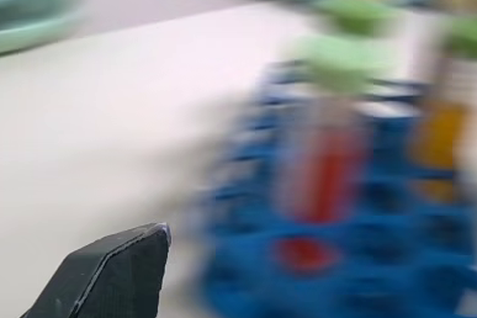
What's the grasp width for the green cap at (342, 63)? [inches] 1.3 inches
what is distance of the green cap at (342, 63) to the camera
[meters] 0.188 meters
